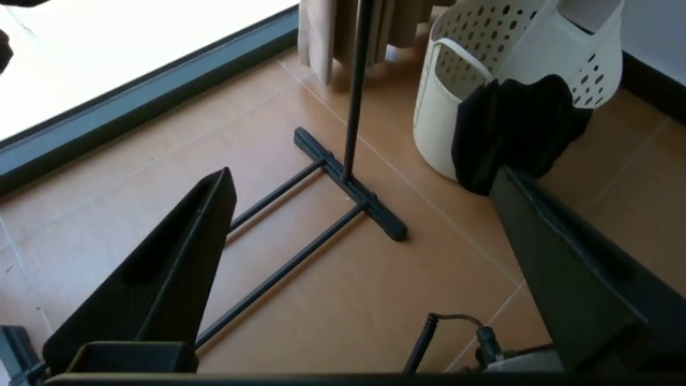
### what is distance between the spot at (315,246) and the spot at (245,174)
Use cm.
My estimate is 27.6 centimeters.

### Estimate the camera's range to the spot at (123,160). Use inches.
The spot at (123,160) sits about 36.6 inches away.

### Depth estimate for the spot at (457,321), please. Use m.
Close to 0.754 meters.

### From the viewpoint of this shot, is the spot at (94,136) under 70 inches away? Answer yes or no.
Yes

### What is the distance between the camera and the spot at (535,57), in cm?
90.3 centimeters from the camera.

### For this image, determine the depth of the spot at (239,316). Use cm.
74.9 centimeters.

